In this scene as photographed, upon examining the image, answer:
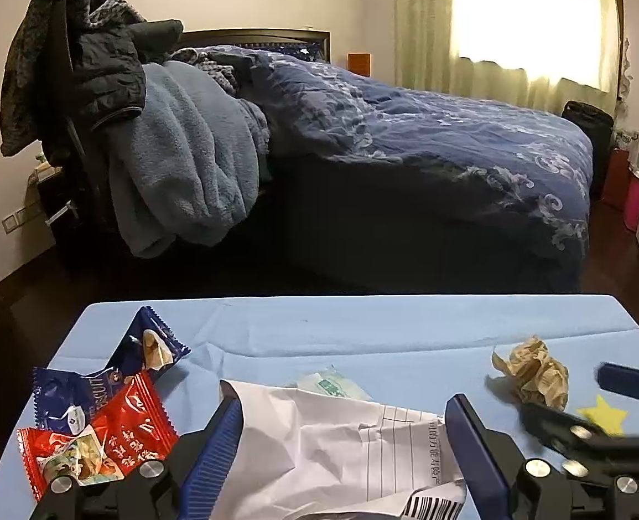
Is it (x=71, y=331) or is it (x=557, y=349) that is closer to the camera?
(x=557, y=349)

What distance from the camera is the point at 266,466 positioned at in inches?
4.02

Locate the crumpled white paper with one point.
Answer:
(326,462)

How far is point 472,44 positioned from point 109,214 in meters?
3.170

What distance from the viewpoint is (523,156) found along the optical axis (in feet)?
1.599

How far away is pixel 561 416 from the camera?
4.59 inches

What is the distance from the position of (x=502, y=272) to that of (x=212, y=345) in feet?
1.525

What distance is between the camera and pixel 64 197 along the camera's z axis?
1.212 meters

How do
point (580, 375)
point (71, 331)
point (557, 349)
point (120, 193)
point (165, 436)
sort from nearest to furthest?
1. point (165, 436)
2. point (580, 375)
3. point (557, 349)
4. point (71, 331)
5. point (120, 193)

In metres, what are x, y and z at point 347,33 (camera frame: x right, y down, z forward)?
(0.213, -2.154, 2.676)

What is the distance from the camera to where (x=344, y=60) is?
2.794m

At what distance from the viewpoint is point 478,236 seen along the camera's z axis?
0.508 meters

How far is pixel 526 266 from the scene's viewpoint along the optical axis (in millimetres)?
465

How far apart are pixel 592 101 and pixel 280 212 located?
9.211ft

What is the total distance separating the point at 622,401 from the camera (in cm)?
16.2

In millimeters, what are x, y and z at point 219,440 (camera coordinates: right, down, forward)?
(-28, 47, 79)

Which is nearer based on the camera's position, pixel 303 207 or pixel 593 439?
pixel 593 439

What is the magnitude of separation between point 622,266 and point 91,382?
1.998m
